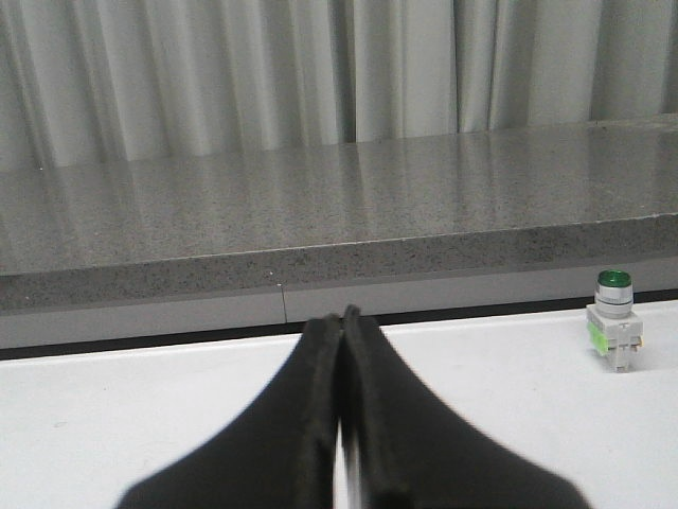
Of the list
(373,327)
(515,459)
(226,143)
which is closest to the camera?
(515,459)

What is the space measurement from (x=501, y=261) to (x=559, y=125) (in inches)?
27.47

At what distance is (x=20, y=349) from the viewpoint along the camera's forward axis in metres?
0.552

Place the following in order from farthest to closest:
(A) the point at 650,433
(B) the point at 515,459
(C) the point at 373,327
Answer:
(A) the point at 650,433 → (C) the point at 373,327 → (B) the point at 515,459

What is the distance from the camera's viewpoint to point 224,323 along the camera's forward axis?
1.815 ft

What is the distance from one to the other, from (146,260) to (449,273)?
305 mm

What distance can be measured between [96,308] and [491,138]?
0.778m

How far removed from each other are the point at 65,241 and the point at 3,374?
157mm

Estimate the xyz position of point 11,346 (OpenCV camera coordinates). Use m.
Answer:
(-0.346, 0.121, 0.552)

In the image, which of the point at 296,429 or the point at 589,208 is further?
the point at 589,208

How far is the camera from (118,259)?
0.531 metres

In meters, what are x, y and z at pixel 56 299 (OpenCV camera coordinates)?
(-0.286, 0.069, 0.529)

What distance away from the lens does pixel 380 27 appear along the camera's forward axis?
107.2cm

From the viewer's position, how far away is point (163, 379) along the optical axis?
492 millimetres

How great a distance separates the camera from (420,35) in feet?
3.453

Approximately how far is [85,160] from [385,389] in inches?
47.87

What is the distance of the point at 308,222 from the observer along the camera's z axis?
59.7 cm

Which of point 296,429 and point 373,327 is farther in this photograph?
point 373,327

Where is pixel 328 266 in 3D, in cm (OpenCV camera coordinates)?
(-1.1, 3.6, 52.2)

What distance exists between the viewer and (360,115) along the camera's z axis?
111.6 centimetres

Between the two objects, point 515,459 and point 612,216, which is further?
point 612,216

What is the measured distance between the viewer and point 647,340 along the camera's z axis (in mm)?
480

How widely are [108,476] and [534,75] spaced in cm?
107.2
